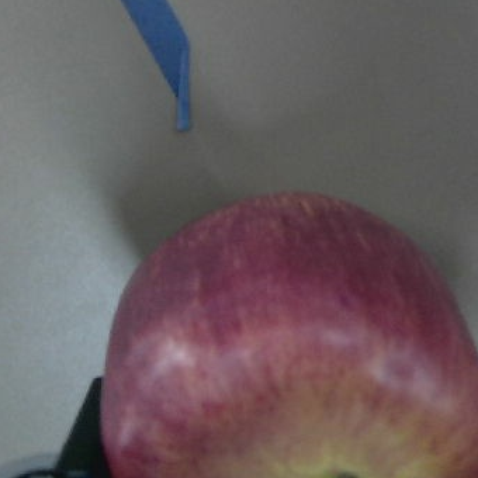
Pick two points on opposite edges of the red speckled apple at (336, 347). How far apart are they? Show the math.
Physical span ≈ 6.8 cm
Edge pixels: (108, 347), (474, 347)
Span in the image = 474 − 108 = 366 px
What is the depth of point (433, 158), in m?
0.17
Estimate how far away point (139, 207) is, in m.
0.17
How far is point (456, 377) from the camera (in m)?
0.11
